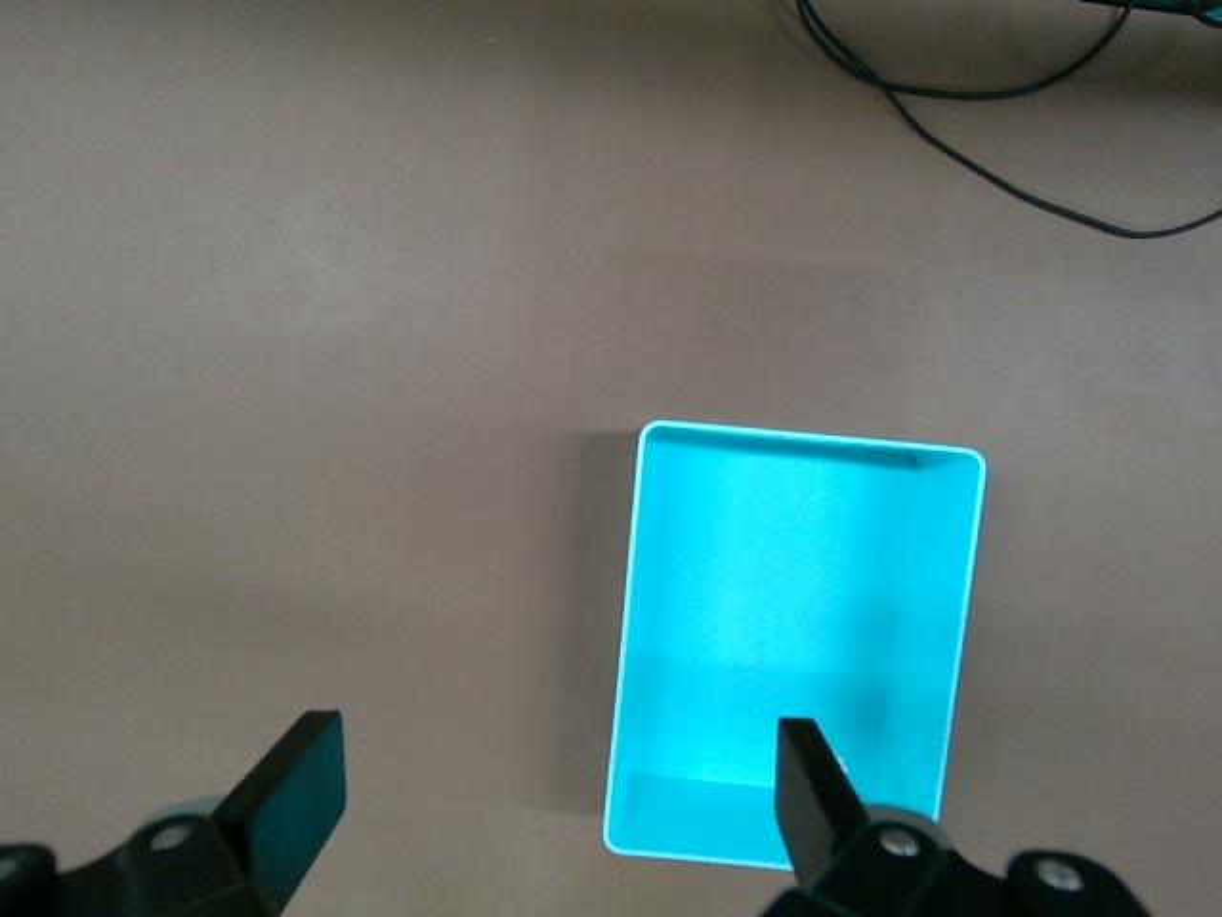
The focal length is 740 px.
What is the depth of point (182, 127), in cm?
59.9
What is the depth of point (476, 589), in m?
0.626
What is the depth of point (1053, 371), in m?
0.594
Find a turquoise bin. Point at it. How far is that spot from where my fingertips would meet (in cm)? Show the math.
Where the fingertips would meet: pixel (566, 730), depth ~ 16.4 cm
Turquoise bin: pixel (799, 562), depth ~ 61.4 cm
Forward = object depth - fingertip depth = 61.4 - 16.4 = 45.0 cm
Right of the fingertips ~ 16.3 cm
Down from the fingertips ~ 2.4 cm
Distance = sqrt(forward**2 + right**2 + down**2) = sqrt(45.0**2 + 16.3**2 + 2.4**2) = 47.9 cm
